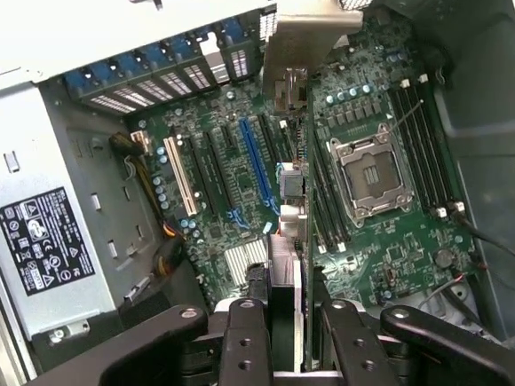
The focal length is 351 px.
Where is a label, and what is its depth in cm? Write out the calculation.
Location: (44, 239)
Edges: (28, 197), (62, 285)
Span in pixels = √((62 − 28)² + (285 − 197)²) = 94 px
Physical span ≈ 6.5 cm
Distance from the camera = focal length × physical span ÷ span in pixels = 351 × 6.5 ÷ 94 = 24.3 cm
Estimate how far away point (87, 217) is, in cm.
24.4
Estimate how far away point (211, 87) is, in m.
0.374
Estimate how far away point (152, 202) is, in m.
0.375
